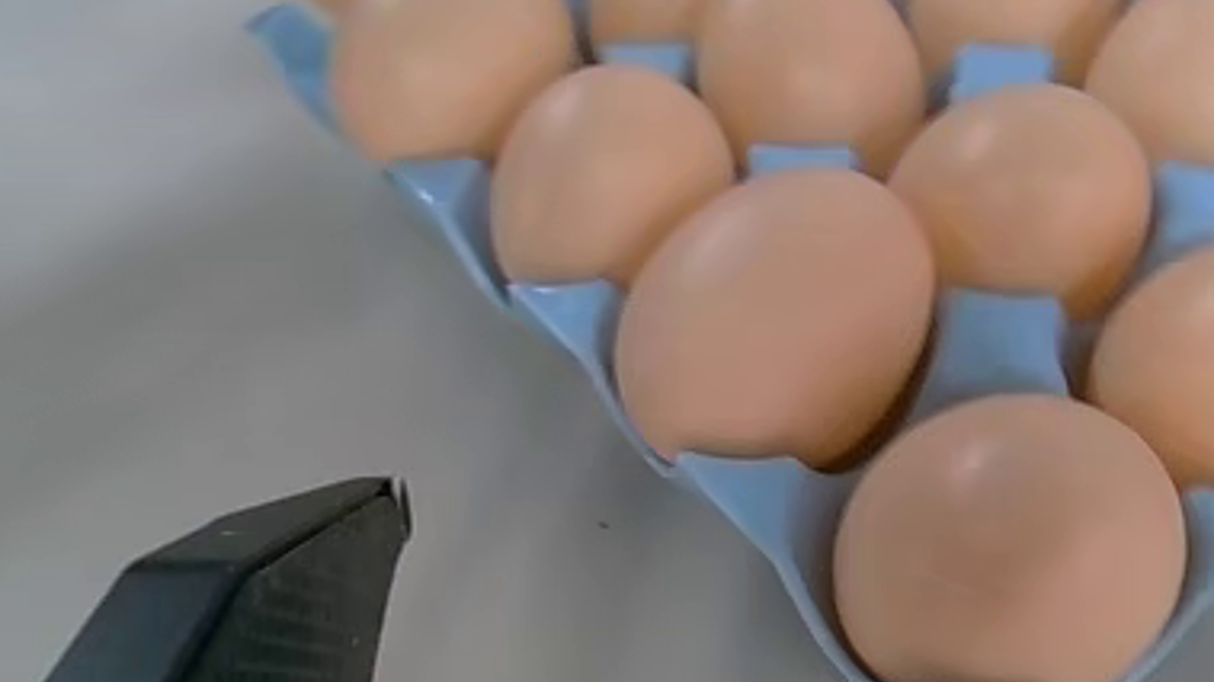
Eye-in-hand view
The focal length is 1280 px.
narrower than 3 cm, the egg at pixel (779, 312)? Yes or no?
No
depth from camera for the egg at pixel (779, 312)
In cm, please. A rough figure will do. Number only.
17
